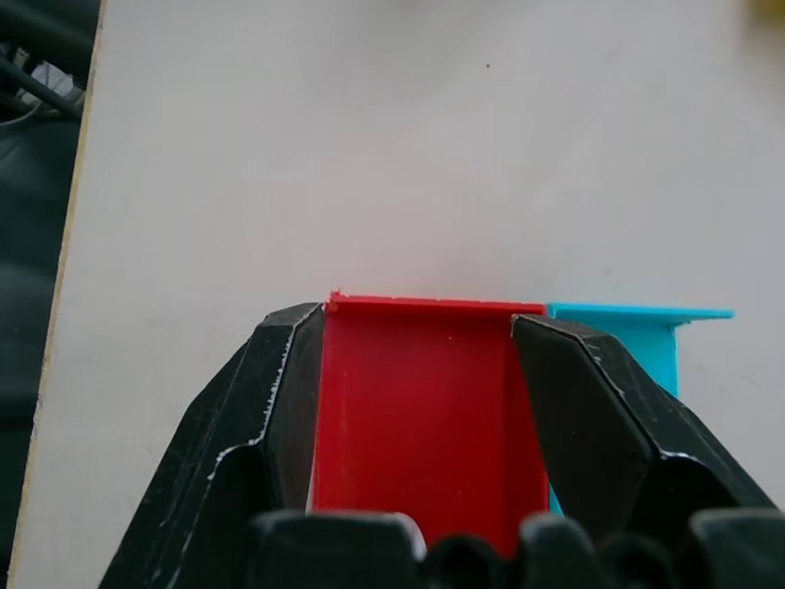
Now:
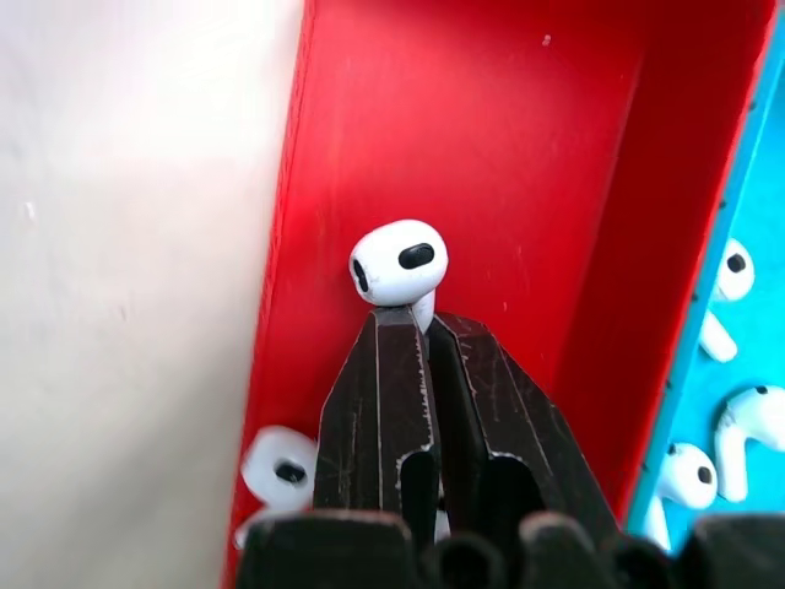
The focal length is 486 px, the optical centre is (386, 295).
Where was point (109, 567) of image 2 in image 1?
out of view
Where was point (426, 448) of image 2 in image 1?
on the gripper
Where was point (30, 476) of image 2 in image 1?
out of view
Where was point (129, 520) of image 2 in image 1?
out of view
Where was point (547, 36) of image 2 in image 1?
[449, 338]
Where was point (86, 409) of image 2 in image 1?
out of view
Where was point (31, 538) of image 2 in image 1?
out of view
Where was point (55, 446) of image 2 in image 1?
out of view
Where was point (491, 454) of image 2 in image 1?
on the gripper
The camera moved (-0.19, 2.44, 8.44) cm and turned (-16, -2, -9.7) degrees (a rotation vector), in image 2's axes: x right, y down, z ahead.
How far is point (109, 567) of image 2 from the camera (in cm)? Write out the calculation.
Match in image 1: out of view, so can't triangulate
Depth by eye ~ 11.1 cm
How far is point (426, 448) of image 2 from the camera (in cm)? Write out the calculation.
Match in image 1: it moves with the camera, so can't triangulate
Depth by eye ~ 5.9 cm
